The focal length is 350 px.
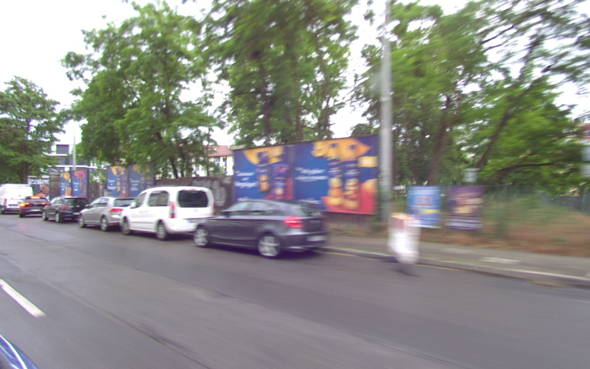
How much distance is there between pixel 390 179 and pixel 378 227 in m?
1.52

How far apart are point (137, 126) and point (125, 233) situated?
7.26m

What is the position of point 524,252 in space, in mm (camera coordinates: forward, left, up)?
(8418, -5578, -1607)

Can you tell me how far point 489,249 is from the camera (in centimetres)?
893

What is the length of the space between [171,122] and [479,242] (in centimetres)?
1726

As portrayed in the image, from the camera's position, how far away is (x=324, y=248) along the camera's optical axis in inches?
336

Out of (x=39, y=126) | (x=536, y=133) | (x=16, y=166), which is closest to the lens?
(x=536, y=133)

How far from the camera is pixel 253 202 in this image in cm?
1512

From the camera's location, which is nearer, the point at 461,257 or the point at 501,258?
the point at 501,258

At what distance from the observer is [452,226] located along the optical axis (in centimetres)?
1139

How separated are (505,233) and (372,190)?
3.87 meters

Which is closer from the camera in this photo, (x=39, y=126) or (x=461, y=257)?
(x=461, y=257)

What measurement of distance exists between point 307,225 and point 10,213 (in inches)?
1213

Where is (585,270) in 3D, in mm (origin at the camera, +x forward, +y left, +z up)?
(6714, -5636, -1612)

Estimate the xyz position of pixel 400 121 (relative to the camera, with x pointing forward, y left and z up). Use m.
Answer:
(21.16, -6.39, 3.74)

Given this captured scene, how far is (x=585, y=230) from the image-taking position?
30.3ft

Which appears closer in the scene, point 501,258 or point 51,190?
point 501,258

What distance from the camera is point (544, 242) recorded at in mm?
8284

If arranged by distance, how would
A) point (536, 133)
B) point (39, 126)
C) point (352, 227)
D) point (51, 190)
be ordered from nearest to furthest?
point (352, 227), point (536, 133), point (51, 190), point (39, 126)

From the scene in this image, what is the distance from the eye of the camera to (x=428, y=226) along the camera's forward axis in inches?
395

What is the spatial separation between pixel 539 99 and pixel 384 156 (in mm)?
9813

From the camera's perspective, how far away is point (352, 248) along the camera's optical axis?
32.2ft

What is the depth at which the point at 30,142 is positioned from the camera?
43.1 metres
